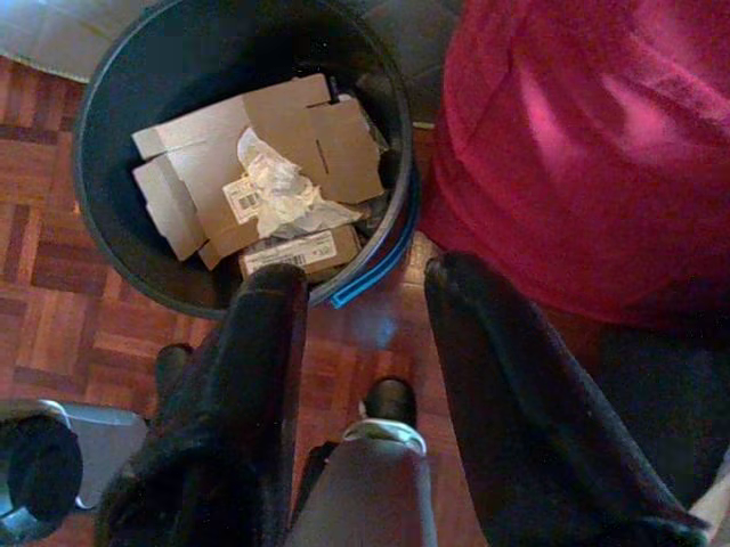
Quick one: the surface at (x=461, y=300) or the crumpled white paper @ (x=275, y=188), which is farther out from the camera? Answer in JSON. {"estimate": "crumpled white paper @ (x=275, y=188)"}
